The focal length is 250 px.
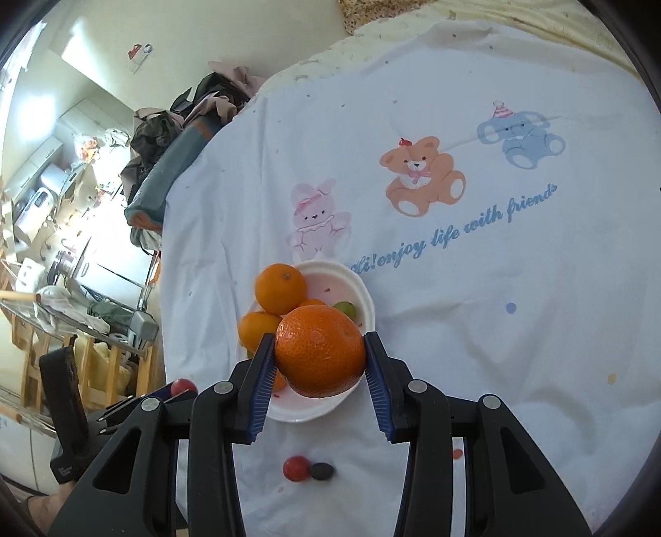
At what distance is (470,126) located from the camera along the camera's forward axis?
0.270 m

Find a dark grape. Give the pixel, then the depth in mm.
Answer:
(321, 471), 201 mm

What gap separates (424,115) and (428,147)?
0.083m

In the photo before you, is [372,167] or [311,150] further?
[311,150]

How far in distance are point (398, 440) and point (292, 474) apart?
22.0 cm

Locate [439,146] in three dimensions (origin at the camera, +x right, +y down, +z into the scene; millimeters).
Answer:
(164, -176, 290)

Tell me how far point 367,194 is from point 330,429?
295mm

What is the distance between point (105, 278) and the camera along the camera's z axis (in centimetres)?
179.6

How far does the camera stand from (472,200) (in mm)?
239

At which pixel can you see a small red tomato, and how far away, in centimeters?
(296, 468), 20.9 centimeters

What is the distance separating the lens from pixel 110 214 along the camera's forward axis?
195.1 cm

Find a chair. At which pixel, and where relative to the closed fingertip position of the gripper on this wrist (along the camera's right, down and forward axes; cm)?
(181,140), offset (-43.7, -45.9, 50.1)

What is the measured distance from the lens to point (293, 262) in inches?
14.50

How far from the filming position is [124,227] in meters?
2.079

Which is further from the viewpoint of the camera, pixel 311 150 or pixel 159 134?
pixel 159 134

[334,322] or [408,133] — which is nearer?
[334,322]

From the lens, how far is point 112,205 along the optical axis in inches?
78.09

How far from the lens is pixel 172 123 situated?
2.157 ft

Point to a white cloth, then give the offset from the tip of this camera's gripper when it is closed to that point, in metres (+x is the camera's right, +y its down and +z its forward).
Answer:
(475, 314), offset (0.139, -0.001, 0.068)

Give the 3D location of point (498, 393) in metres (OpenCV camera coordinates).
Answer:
(0.149, 0.099, 0.159)

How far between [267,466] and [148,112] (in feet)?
4.102
